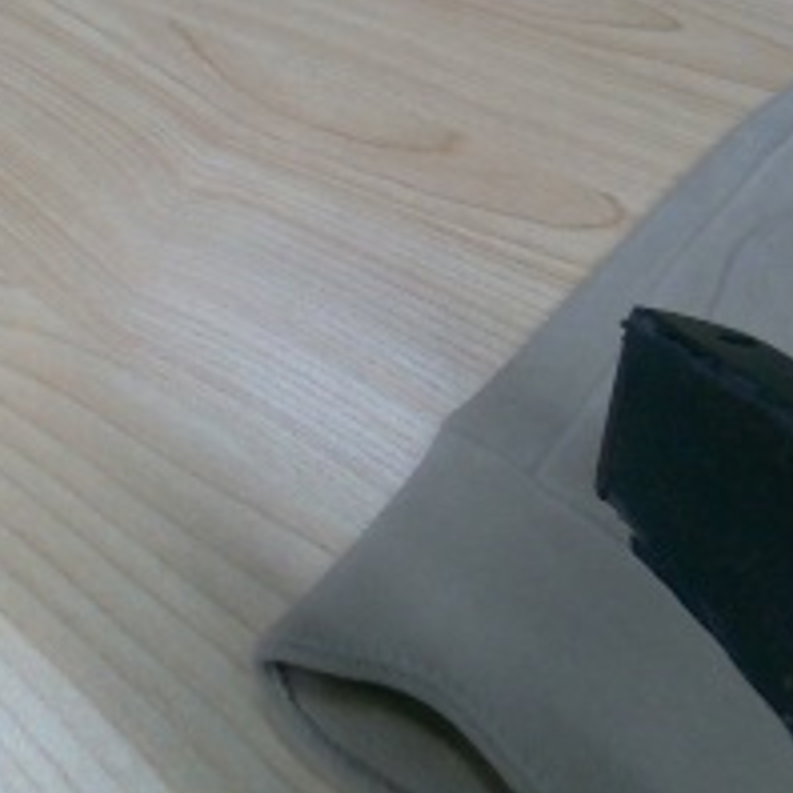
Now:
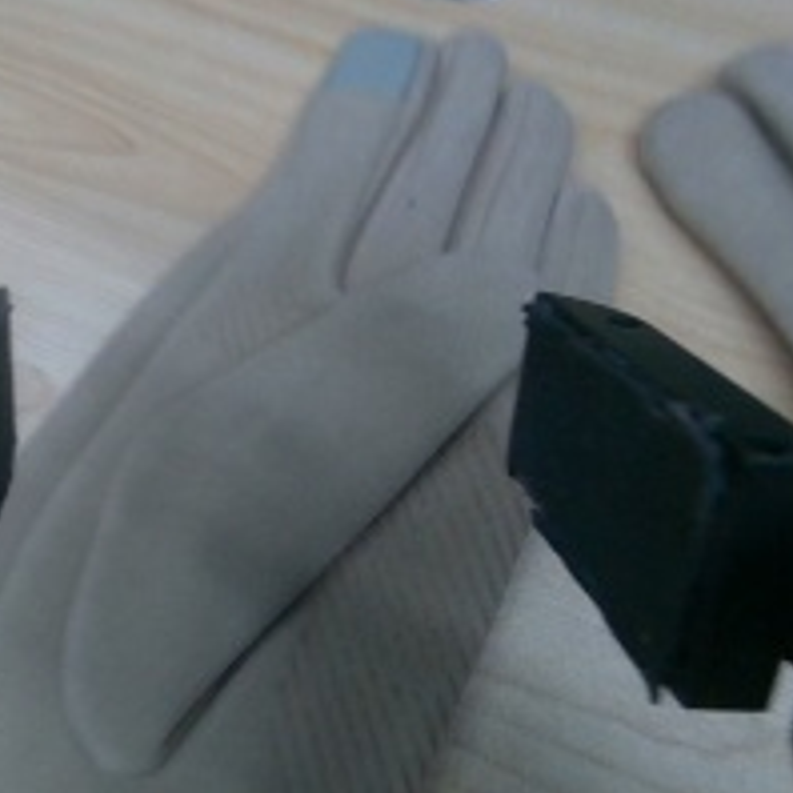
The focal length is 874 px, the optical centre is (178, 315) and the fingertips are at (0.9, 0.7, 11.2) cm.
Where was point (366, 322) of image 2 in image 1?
out of view
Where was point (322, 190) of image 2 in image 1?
out of view
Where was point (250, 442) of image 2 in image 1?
out of view
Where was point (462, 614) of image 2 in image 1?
out of view
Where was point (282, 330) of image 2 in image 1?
out of view
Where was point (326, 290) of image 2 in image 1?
out of view
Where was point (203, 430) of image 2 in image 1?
out of view
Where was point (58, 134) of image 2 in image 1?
[597, 13]
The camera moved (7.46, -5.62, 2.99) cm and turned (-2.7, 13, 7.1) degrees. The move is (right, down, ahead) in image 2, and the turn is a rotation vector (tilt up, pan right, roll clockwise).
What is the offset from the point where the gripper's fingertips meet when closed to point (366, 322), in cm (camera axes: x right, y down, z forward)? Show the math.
Same point in image 1: out of view, so can't triangulate
Depth ≈ 16.5 cm
Right of the camera = (x - centre x) × depth / focal length = (366 - 178) × 16.5 / 874 = 3.5 cm
Down from the camera = (y - centre y) × depth / focal length = (322 - 315) × 16.5 / 874 = 0.1 cm
Offset = (right, down, depth) - fingertips = (3.5, 0.1, 16.5) - (0.9, 0.7, 11.2) = (2.6, -0.6, 5.3) cm
Would closing now pinch that exact spot? no
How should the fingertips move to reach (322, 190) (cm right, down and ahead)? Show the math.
Same point in image 1: out of view, so can't triangulate
Depth ≈ 18.3 cm
Right of the camera = (x - centre x) × depth / focal length = (322 - 178) × 18.3 / 874 = 3.0 cm
Down from the camera = (y - centre y) × depth / focal length = (190 - 315) × 18.3 / 874 = -2.6 cm
Offset = (right, down, depth) - fingertips = (3.0, -2.6, 18.3) - (0.9, 0.7, 11.2) = (2.1, -3.3, 7.1) cm
Would closing now pinch that exact spot? no
